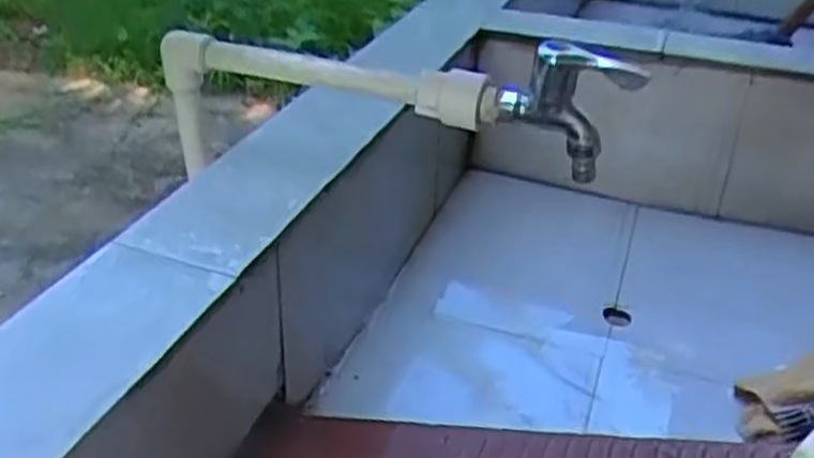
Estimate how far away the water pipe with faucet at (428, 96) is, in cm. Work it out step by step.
Endpoints: (163, 69), (651, 78)
Actual size ≈ 33.6 cm
Apparent size = √((651 − 163)² + (78 − 69)²) = 488 px
Focal length ≈ 850 px
Distance from the camera = focal length × actual size ÷ apparent size = 850 × 33.6 ÷ 488 = 58.5 cm
